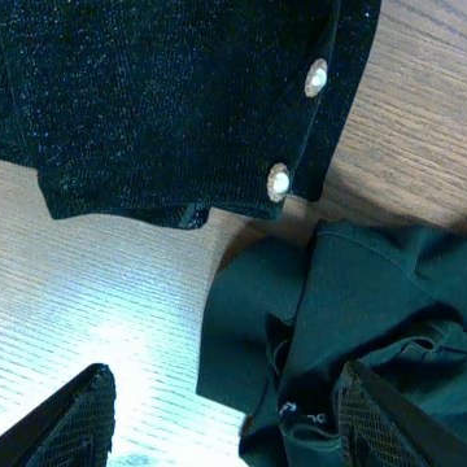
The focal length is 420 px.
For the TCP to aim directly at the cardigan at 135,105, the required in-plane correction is 53 millimetres left and 27 millimetres up.
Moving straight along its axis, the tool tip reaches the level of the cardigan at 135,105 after 211 millimetres.
